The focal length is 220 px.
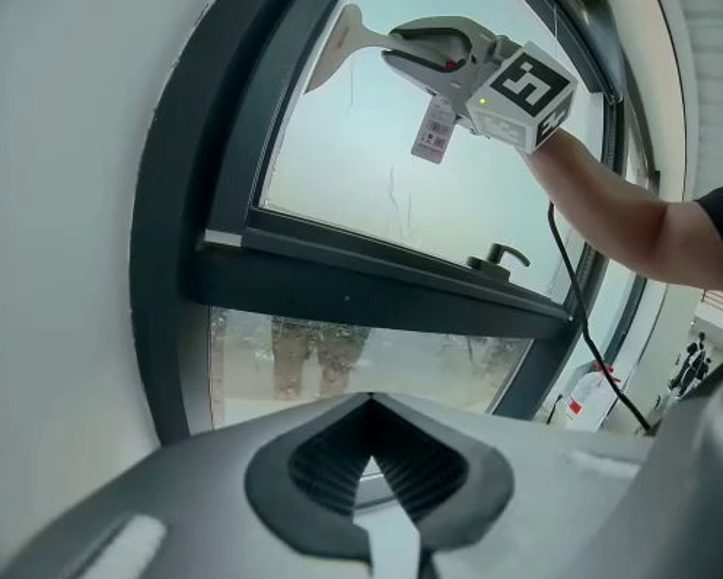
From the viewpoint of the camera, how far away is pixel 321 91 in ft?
0.710

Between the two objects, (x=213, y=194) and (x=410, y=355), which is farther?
(x=410, y=355)

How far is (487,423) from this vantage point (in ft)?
0.227

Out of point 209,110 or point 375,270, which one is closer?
point 209,110

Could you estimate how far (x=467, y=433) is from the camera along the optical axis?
0.065 metres

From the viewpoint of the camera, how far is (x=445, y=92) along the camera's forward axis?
171 millimetres

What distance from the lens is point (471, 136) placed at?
299mm

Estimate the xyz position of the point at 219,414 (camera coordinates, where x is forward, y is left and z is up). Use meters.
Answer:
(0.359, 0.280, -0.248)

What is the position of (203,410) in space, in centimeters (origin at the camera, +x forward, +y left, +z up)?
(27.5, 24.4, -18.8)

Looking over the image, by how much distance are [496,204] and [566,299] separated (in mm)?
426

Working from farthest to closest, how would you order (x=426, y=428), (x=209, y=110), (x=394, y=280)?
1. (x=394, y=280)
2. (x=209, y=110)
3. (x=426, y=428)

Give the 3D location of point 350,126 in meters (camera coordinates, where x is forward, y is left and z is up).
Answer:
(0.245, 0.015, 0.212)

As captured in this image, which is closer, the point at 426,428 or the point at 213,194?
the point at 426,428

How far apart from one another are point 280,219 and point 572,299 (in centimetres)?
76.4

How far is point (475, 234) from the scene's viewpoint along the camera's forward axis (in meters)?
0.367

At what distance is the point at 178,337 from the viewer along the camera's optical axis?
175 millimetres

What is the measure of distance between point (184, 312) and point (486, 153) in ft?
1.615

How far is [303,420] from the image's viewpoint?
79mm

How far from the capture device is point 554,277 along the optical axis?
53.5 centimetres

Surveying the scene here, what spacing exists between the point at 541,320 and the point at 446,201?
1.281ft

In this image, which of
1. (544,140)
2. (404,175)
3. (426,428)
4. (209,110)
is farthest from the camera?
(404,175)

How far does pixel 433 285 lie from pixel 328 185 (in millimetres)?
185

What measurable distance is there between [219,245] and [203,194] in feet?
0.154
